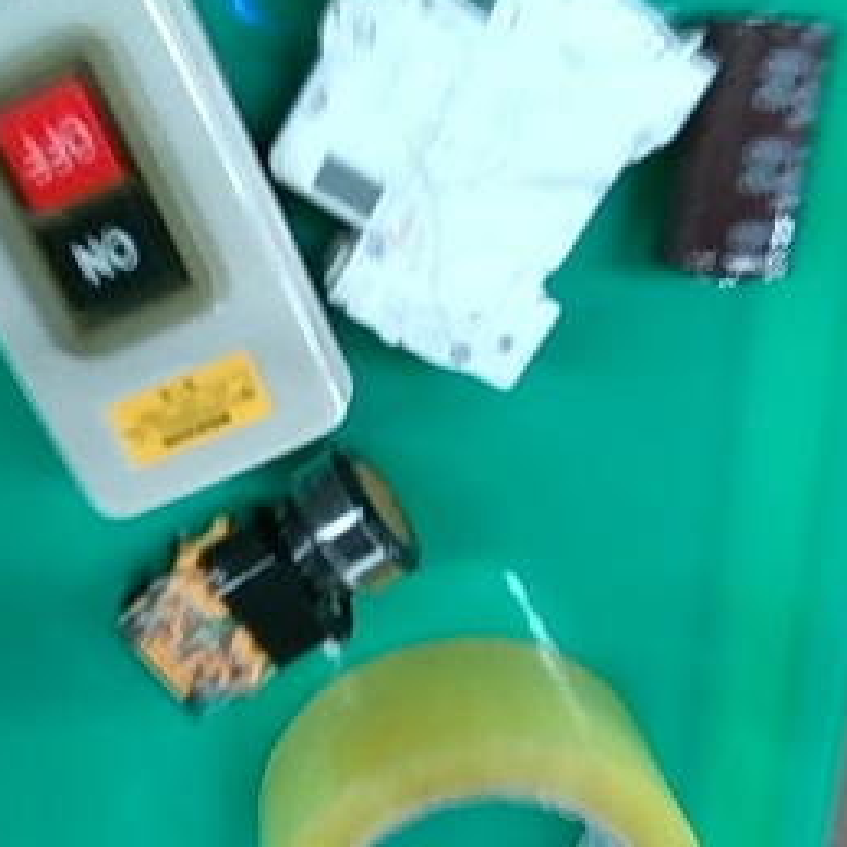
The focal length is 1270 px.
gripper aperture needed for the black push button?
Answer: 0.9 inches
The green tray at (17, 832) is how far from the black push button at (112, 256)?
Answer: 7.0 inches
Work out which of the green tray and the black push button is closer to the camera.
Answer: The black push button
